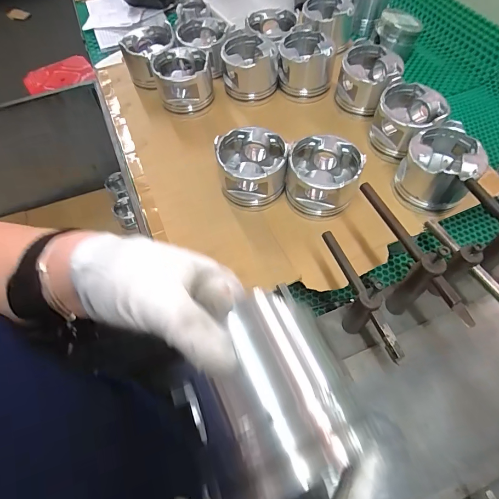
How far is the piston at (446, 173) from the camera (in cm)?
47.8
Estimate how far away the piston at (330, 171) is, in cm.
47.5
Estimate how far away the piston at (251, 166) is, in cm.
48.6
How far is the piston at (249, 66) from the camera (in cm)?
60.0
